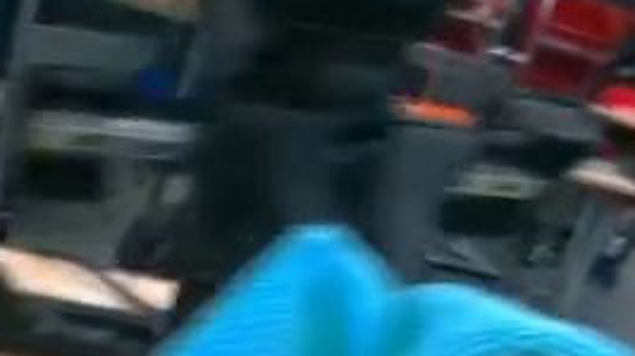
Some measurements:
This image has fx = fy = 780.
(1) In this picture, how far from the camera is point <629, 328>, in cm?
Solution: Roughly 370.7 centimetres.
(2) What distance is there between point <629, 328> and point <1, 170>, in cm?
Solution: Roughly 286.1 centimetres.
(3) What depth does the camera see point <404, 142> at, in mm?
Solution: Roughly 237 millimetres.
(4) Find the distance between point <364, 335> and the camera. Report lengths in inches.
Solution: Roughly 4.6 inches.
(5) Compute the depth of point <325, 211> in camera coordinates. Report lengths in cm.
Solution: Roughly 22.3 centimetres.
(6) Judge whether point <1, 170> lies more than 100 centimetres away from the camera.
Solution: Yes.
